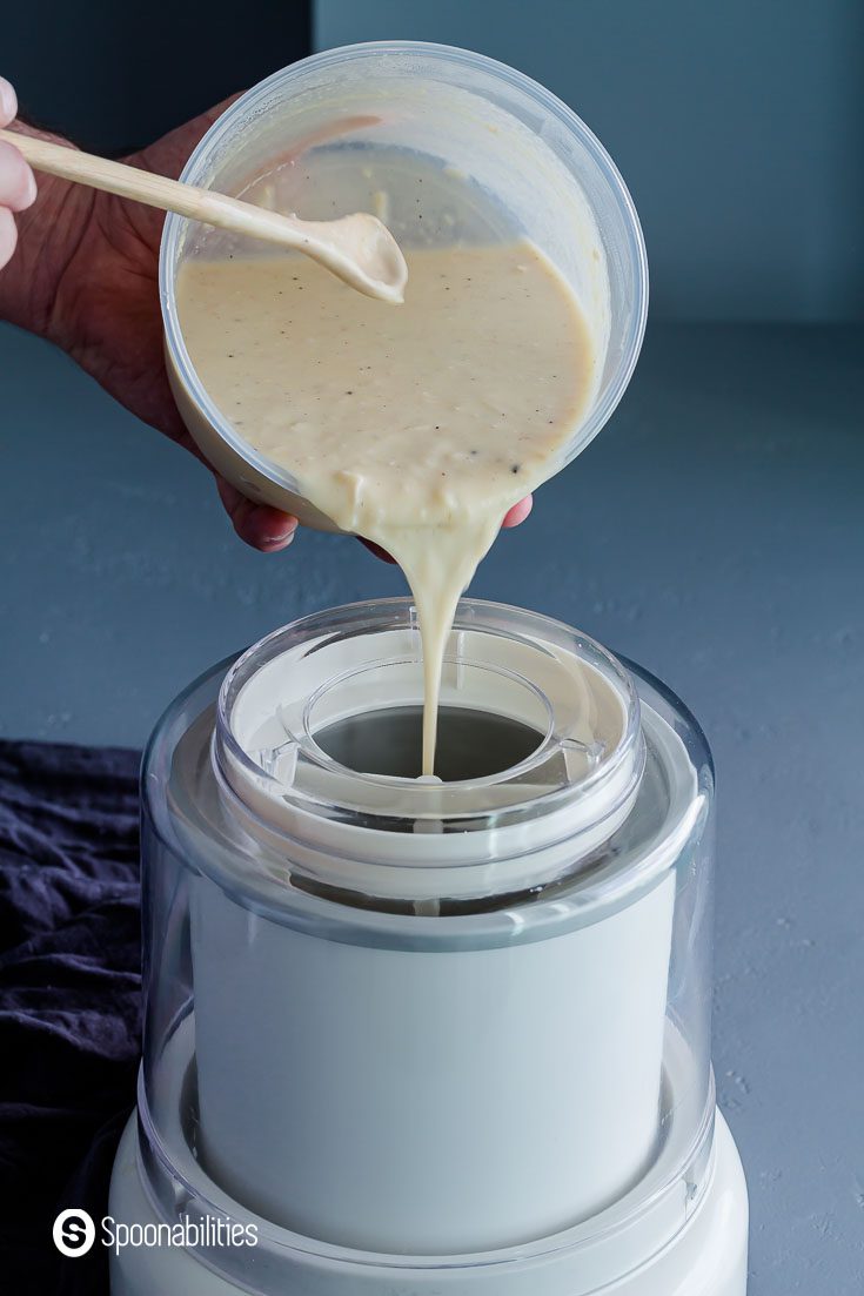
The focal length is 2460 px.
Query: What is the direct line distance between the clear plastic lid at x=420, y=984 and the clear plastic mixing bowl at x=424, y=193, in inches?
Result: 12.1 inches
Query: Tell me how far it is between the creamy batter at x=400, y=402 and the lid opening at x=403, y=743. Answer in inches.
Result: 4.7 inches
Query: What's the z-distance of the creamy batter from the camera, in inches?
Result: 32.8 inches
Query: I'm trying to tell which is farther from the camera, the clear plastic lid at x=420, y=984 or the lid opening.
Result: the lid opening
Query: Quick one: depth of the clear plastic mixing bowl, in inches?
Result: 35.2 inches
Query: Check: the point at x=515, y=351 nearer than 80 inches to camera? Write 1 for yes and 0 for no.
Result: 1
Query: Depth of the point at x=413, y=482 from the viewer, in inches?
Result: 31.7 inches
Query: Tell me the distance from the viewpoint to the point at x=34, y=718. Answer in inches.
Result: 48.3 inches
